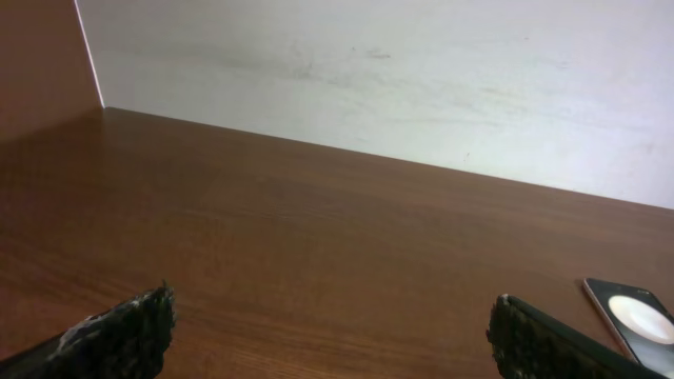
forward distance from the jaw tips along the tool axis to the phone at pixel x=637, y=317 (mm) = 180
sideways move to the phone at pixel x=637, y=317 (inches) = 11.9 right
